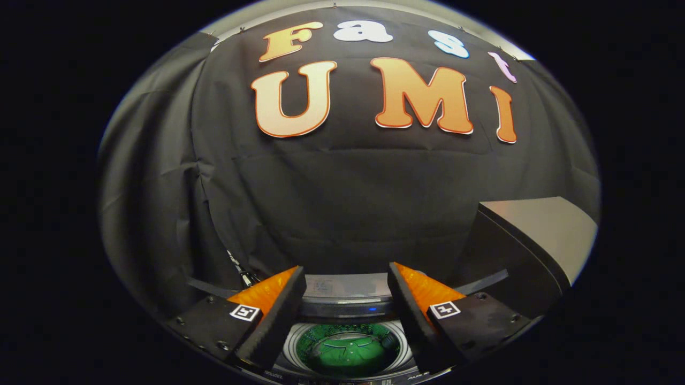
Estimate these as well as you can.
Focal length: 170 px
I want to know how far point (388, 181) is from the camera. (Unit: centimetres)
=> 55.5
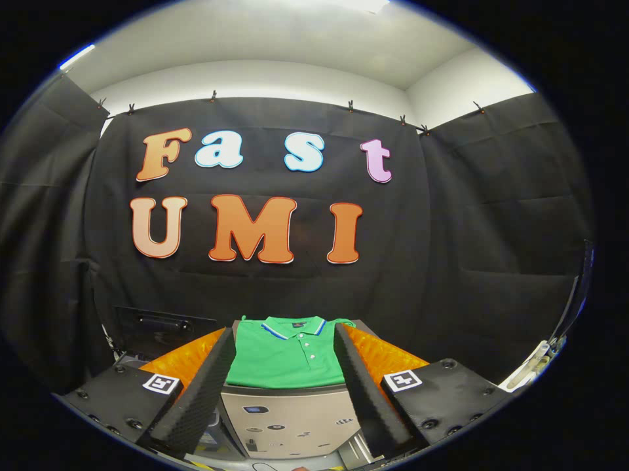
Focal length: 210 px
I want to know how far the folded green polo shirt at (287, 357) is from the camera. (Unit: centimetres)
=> 38.8
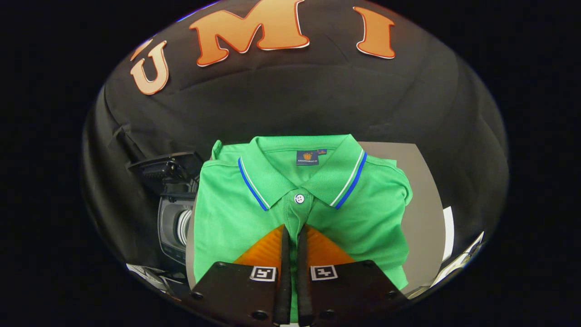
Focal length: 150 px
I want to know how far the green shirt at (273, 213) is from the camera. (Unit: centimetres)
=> 15.6
